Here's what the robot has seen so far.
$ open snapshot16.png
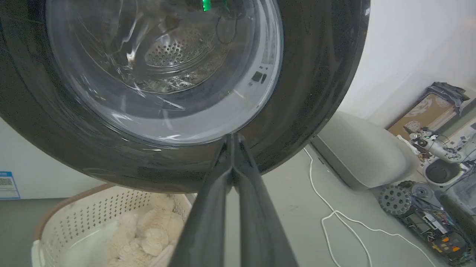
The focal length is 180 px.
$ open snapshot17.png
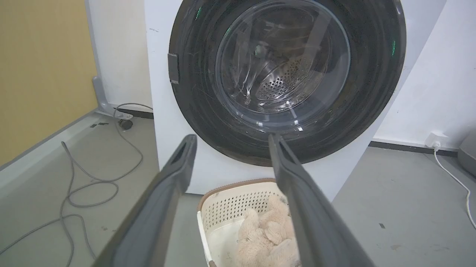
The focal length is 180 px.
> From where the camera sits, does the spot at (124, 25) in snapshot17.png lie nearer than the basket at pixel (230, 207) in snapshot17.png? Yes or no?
no
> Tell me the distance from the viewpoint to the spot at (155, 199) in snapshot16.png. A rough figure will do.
Estimated at 49 centimeters.
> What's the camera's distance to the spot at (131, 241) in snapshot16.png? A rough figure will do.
The camera is 37 centimeters from the spot at (131, 241) in snapshot16.png.
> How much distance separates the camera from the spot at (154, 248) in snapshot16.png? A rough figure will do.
I'd estimate 36 centimeters.
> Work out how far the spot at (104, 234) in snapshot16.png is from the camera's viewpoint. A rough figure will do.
Roughly 45 centimeters.
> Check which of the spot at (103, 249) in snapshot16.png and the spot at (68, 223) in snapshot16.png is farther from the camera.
Farther: the spot at (103, 249) in snapshot16.png
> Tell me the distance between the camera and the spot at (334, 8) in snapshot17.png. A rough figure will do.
Approximately 36 centimeters.
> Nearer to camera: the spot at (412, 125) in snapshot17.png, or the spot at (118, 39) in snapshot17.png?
It looks like the spot at (118, 39) in snapshot17.png is nearer.
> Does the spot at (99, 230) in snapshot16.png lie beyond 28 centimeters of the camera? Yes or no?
yes
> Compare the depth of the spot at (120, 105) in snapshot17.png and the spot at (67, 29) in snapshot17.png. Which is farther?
It would be the spot at (120, 105) in snapshot17.png.
